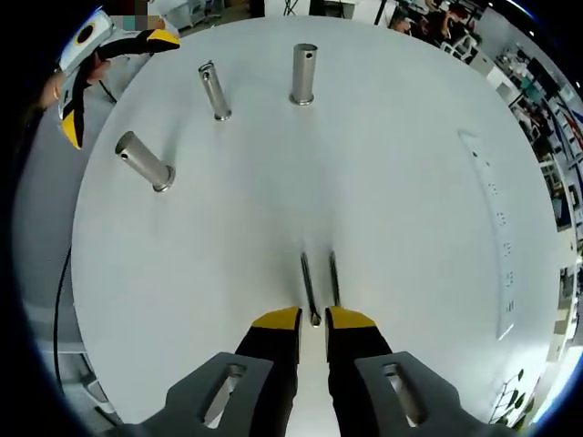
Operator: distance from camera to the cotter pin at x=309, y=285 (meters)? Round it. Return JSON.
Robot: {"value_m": 0.13}
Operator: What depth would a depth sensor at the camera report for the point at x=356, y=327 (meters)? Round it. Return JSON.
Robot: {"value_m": 0.08}
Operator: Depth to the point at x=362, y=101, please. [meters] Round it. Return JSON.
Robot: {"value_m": 0.18}
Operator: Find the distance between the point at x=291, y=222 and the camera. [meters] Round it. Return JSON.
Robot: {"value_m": 0.14}
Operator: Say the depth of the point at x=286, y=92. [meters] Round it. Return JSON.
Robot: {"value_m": 0.17}
